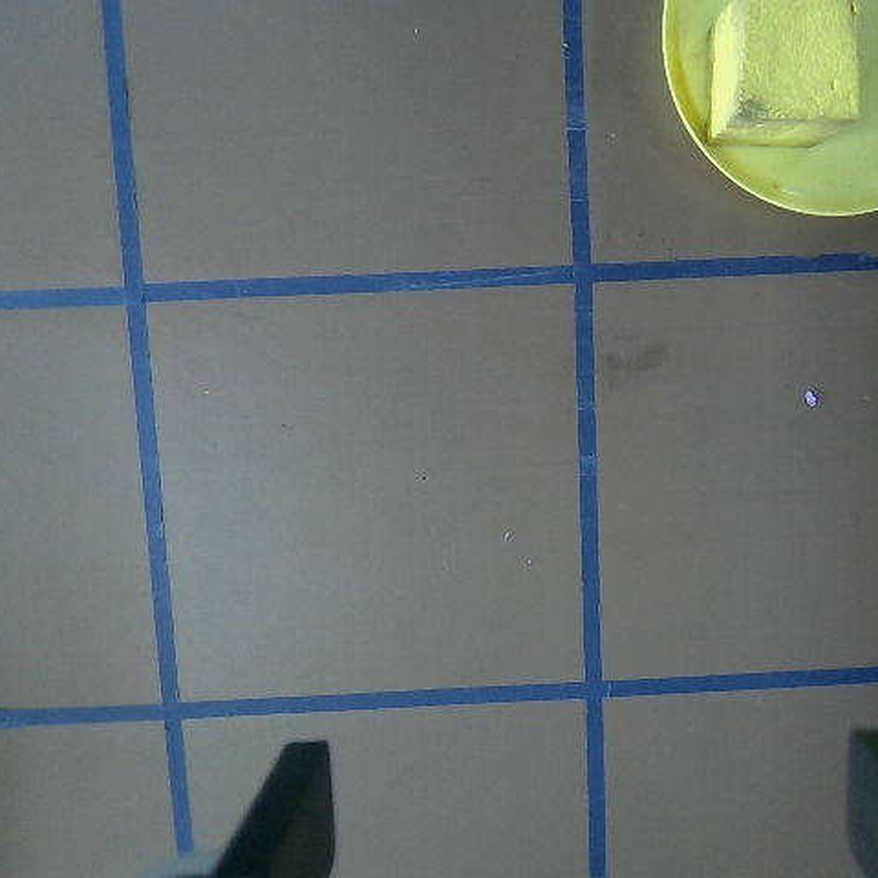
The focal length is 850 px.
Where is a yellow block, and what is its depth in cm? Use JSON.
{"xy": [780, 64], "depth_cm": 39.0}
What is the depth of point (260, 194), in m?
0.455
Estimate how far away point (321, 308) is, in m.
0.463
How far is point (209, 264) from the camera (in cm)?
45.9
